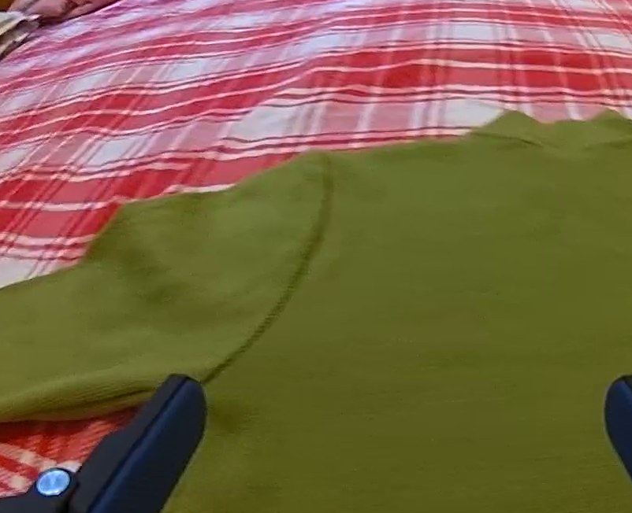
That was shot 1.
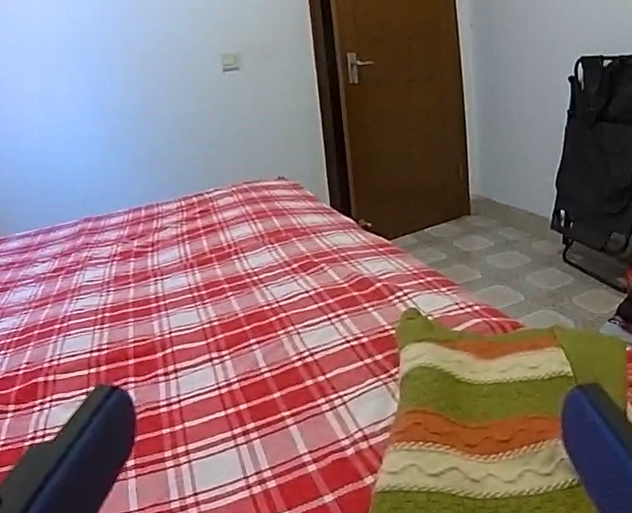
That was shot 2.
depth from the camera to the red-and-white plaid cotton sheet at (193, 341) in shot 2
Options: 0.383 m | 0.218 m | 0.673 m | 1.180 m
0.673 m
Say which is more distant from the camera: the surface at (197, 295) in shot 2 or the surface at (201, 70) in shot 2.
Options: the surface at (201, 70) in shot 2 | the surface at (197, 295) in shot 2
the surface at (201, 70) in shot 2
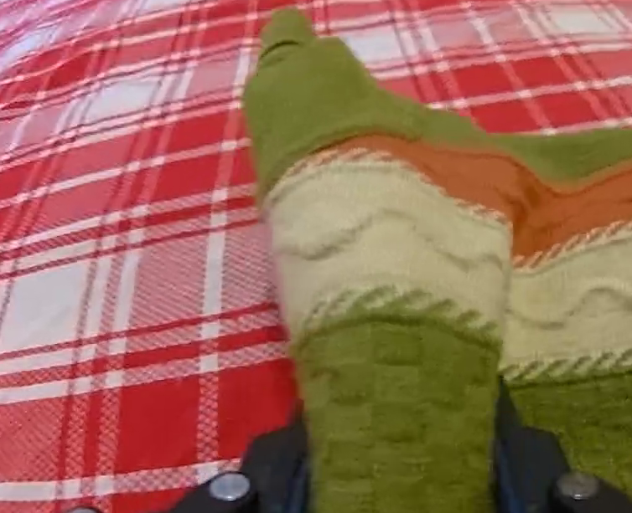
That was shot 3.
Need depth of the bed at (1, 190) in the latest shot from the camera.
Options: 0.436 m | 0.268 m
0.268 m
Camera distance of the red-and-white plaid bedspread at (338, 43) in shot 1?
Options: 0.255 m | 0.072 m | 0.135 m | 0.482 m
0.482 m
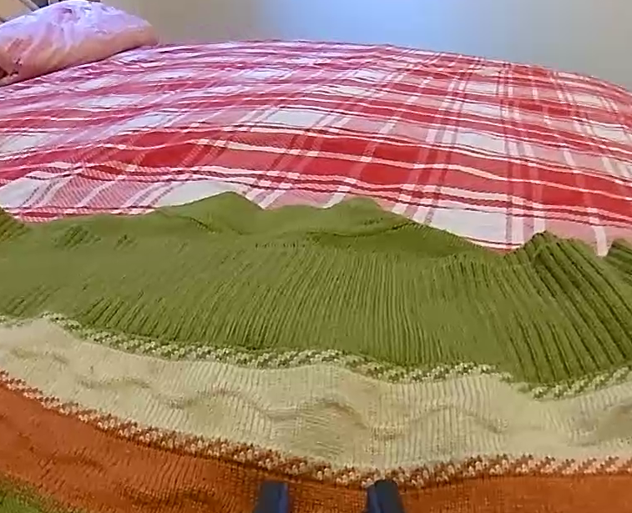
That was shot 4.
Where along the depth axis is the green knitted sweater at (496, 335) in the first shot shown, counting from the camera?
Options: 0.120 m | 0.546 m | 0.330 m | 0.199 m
0.199 m
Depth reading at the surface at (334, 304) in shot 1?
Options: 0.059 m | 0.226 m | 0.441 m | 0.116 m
0.226 m
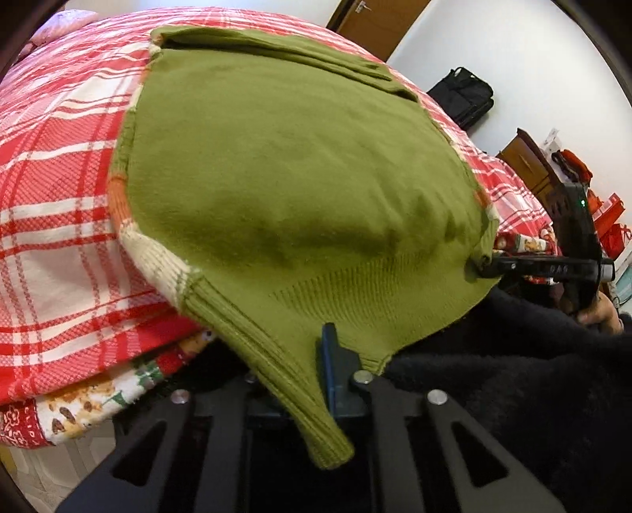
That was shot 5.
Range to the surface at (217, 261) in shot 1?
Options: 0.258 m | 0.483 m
0.258 m
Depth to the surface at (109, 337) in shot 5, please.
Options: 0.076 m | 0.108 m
0.076 m
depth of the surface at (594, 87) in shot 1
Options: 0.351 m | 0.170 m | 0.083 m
0.351 m
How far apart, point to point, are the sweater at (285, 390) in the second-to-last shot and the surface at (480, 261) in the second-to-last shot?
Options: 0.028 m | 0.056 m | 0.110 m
0.110 m
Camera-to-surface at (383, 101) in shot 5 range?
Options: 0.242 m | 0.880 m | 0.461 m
0.242 m
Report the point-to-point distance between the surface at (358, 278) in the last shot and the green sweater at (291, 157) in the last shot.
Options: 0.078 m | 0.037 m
0.078 m
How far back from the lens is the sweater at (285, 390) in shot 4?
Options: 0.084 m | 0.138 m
0.138 m
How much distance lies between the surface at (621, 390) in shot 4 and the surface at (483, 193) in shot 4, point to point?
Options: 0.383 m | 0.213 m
0.213 m
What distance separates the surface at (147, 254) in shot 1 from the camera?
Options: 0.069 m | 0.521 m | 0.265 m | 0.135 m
0.265 m
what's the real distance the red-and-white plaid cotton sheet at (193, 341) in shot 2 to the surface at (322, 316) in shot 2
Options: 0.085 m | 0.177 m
0.177 m
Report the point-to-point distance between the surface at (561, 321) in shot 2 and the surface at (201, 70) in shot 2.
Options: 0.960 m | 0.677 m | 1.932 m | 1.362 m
1.932 m
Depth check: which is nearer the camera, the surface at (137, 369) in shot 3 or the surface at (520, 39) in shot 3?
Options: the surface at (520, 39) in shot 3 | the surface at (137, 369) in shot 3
the surface at (137, 369) in shot 3
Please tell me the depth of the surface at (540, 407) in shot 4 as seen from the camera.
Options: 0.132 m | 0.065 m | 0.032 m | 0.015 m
0.132 m
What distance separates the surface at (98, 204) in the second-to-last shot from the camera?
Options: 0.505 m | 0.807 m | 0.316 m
0.316 m
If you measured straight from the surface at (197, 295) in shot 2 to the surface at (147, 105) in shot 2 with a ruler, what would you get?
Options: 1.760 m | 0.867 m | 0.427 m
1.760 m
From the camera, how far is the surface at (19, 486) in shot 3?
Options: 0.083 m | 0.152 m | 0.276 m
0.152 m
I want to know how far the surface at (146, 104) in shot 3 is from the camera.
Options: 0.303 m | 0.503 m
0.303 m
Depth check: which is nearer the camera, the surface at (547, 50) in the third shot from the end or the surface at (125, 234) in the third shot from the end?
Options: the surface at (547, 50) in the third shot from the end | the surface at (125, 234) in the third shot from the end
the surface at (125, 234) in the third shot from the end
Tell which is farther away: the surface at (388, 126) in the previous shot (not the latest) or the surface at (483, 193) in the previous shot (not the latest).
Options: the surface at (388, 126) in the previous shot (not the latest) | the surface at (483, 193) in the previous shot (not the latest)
the surface at (388, 126) in the previous shot (not the latest)
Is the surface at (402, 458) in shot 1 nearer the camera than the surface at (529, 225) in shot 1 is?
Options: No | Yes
Yes
